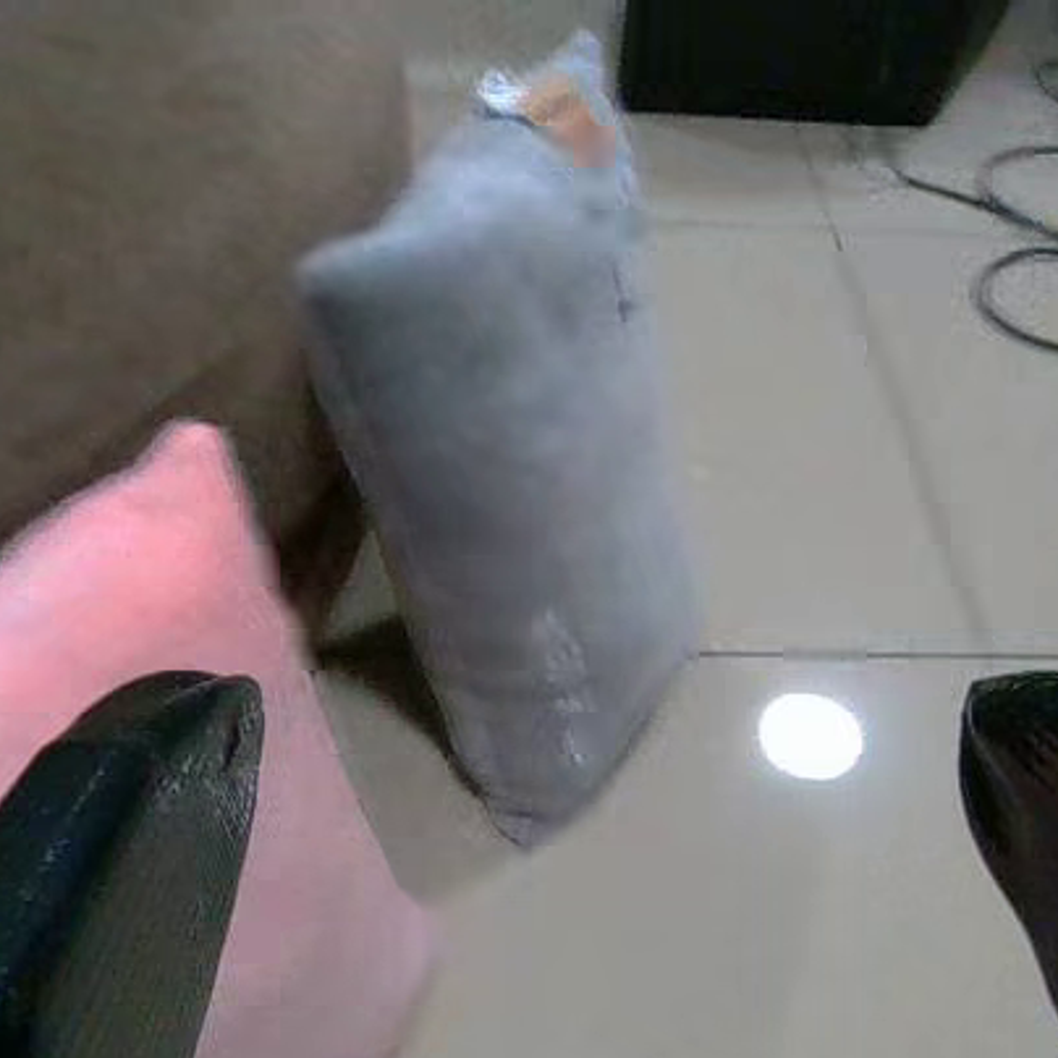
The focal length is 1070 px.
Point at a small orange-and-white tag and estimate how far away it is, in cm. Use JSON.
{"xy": [538, 98], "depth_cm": 52.2}
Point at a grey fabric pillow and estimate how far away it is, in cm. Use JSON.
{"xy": [493, 446], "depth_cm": 49.8}
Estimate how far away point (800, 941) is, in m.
0.64
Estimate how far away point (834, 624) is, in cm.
78.9
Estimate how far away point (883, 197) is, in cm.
114.2
